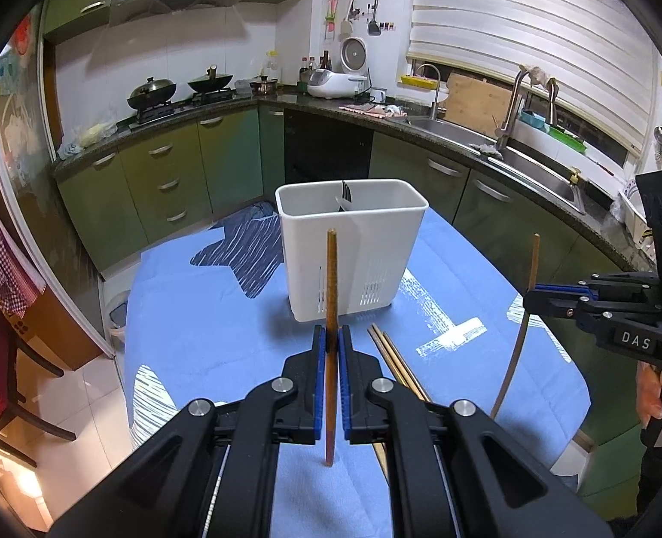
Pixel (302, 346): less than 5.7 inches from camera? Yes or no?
no
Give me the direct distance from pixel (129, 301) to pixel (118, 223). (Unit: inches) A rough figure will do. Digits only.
49
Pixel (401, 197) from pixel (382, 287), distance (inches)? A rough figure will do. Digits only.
4
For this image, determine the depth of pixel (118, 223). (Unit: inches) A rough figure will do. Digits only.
45
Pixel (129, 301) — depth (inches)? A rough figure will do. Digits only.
13
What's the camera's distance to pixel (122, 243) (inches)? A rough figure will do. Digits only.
48
